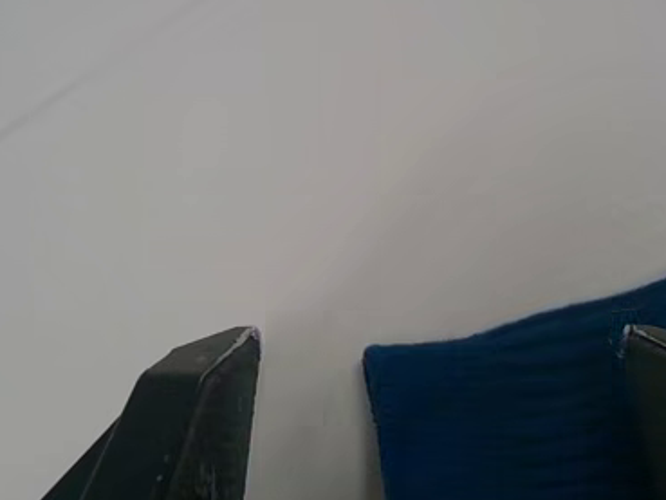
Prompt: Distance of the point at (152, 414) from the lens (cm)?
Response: 6.8 centimetres

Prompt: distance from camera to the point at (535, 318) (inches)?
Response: 4.3 inches

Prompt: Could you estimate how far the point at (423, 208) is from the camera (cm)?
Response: 13.1 centimetres

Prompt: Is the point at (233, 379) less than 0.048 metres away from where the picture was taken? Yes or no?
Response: No

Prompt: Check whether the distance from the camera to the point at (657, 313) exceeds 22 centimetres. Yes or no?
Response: No

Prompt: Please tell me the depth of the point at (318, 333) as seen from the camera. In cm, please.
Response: 11.5 centimetres

